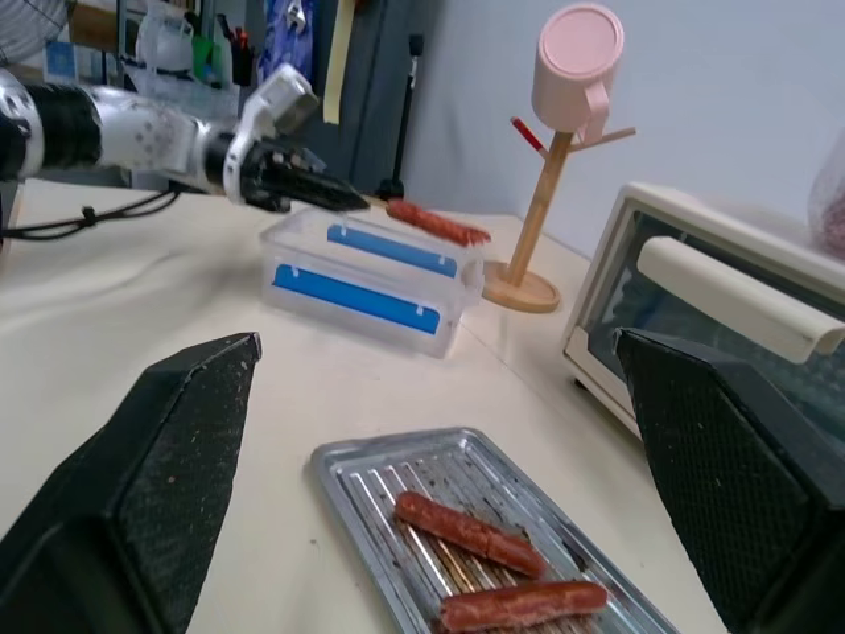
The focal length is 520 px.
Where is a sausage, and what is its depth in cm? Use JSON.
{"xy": [436, 222], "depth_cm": 45.0}
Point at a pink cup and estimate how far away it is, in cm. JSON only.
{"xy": [577, 52], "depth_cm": 48.5}
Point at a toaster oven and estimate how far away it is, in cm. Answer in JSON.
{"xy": [713, 296], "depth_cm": 31.6}
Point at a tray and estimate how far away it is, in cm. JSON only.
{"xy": [355, 492], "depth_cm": 30.2}
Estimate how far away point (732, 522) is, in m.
0.067
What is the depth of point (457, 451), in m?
0.360
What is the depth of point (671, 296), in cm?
38.6
